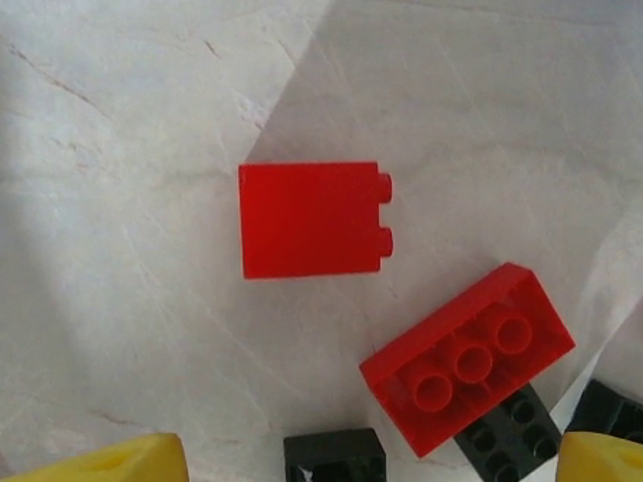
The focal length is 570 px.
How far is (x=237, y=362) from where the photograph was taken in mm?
190

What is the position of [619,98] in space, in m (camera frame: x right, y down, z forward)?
(0.107, -0.051, 0.194)

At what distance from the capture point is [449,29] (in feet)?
0.609

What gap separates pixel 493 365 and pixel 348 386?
5.0 centimetres

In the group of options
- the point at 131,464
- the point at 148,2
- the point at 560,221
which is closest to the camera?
the point at 131,464

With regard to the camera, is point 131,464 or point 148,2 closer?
point 131,464

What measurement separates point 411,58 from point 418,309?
85mm

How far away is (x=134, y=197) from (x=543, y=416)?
0.153 metres

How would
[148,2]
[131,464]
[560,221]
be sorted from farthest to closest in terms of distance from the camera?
[560,221]
[148,2]
[131,464]

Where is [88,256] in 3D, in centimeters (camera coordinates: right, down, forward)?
(-7.3, 0.5, 18.2)

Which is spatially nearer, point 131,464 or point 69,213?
point 131,464

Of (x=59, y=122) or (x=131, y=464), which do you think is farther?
(x=59, y=122)

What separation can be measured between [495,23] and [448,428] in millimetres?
135

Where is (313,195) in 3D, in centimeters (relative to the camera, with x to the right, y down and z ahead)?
(-0.2, -1.2, 15.6)

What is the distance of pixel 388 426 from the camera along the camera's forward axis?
199mm

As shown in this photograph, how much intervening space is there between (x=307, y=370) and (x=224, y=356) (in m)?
0.028

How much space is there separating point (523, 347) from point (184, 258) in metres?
0.113

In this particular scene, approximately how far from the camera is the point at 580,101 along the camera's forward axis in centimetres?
19.3

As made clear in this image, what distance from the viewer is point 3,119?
6.89 inches

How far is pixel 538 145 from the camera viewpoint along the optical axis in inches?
7.60

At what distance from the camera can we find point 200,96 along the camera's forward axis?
0.591 feet

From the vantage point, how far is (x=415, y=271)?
0.194m

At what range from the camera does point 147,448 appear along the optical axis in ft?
0.277
